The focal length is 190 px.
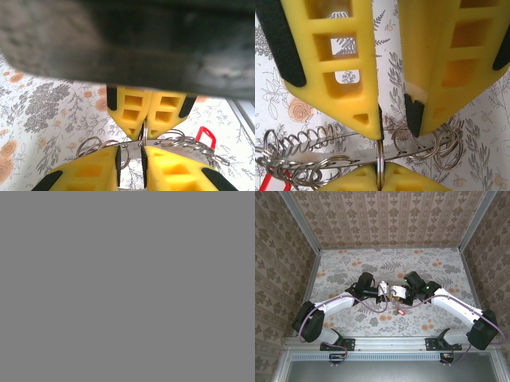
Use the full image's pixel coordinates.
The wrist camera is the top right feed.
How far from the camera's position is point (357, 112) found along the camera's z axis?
6.2 centimetres

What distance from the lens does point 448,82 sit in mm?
66

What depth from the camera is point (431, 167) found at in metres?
0.25

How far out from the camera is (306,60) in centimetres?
5.0

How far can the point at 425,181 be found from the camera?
0.230 feet

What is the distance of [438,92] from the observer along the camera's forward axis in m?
0.06

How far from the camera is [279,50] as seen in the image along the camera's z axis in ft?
0.15

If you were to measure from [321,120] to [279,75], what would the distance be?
75 millimetres

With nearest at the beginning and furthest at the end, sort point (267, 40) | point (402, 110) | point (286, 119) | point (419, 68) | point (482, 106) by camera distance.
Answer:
1. point (267, 40)
2. point (419, 68)
3. point (286, 119)
4. point (402, 110)
5. point (482, 106)

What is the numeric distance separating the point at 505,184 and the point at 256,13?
337 mm

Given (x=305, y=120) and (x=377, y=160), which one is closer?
(x=377, y=160)

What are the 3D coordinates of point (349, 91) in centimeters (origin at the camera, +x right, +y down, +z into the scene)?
(-1.1, -0.1, 6.4)

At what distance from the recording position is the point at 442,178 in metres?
0.25

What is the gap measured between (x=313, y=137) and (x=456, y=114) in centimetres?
19.4

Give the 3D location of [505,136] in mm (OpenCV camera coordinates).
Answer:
(181, 61, 282)

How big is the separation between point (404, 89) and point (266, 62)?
0.584 feet

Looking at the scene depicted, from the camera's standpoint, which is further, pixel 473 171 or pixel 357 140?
pixel 473 171

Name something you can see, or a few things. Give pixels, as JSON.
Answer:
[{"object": "keyring", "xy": [316, 154]}]
